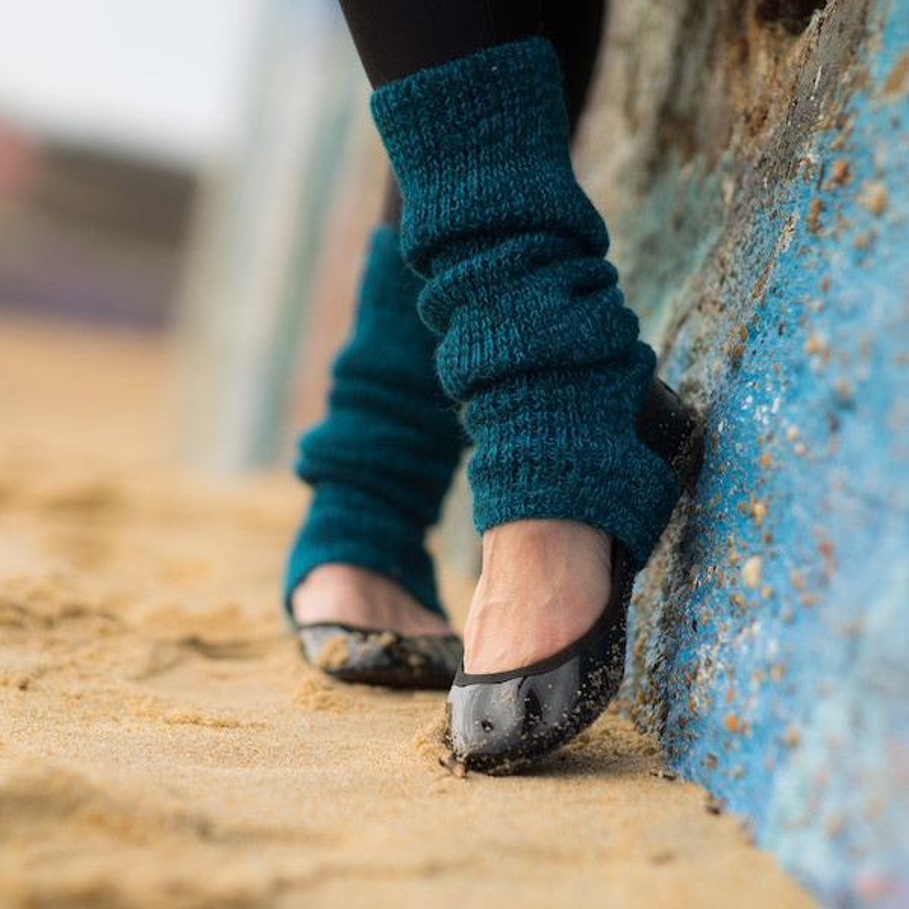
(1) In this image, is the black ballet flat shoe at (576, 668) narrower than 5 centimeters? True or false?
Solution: false
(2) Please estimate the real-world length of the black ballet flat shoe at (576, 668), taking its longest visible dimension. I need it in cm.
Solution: 23.0 centimeters
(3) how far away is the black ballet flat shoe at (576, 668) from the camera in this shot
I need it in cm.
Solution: 84.1 centimeters
